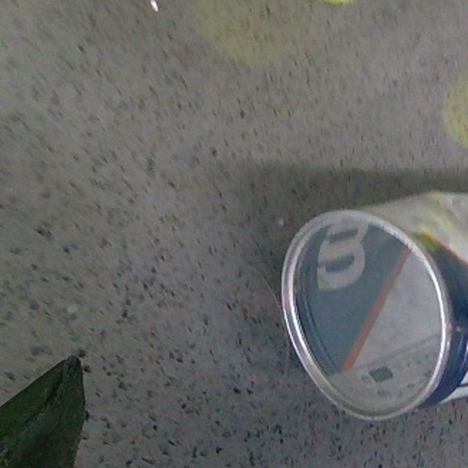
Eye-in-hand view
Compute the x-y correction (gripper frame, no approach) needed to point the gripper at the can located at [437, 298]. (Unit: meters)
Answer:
right 0.047 meters, then down 0.028 meters
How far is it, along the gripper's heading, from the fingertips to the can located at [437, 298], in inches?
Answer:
approx. 2.8 inches
